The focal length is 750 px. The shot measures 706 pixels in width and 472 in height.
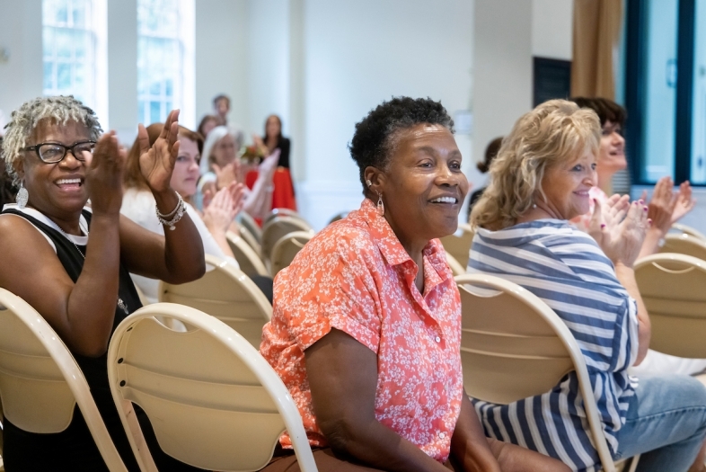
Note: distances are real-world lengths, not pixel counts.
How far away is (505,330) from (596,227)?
1.73 feet

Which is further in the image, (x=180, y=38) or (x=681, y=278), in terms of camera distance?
(x=180, y=38)

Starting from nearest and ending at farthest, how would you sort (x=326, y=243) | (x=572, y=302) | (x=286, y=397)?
(x=286, y=397) → (x=326, y=243) → (x=572, y=302)

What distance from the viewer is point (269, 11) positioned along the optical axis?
31.8ft

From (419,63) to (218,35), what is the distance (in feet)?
10.5

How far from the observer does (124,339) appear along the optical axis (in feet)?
3.97

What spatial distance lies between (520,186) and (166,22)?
8.84m

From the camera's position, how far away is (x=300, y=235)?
2.77 metres

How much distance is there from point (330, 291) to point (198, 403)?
0.92ft

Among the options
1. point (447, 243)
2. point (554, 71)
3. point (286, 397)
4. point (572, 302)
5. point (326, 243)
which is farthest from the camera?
point (554, 71)

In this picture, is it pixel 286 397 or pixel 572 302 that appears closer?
pixel 286 397

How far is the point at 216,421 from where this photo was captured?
1.14 m

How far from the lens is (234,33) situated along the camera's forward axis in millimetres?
10234

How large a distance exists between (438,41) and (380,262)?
7.42m

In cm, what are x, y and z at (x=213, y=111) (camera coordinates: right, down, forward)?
(-186, -165, 994)

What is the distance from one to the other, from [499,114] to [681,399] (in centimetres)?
486

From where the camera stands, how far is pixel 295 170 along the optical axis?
946cm

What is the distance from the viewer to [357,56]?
877 cm

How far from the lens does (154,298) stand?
243cm

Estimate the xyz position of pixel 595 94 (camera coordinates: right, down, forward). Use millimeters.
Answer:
(2145, -1250, 6605)

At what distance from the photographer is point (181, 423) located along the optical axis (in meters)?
1.18

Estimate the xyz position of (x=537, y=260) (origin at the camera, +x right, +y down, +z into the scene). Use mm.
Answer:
(452, 59, 1823)

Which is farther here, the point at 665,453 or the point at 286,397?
the point at 665,453
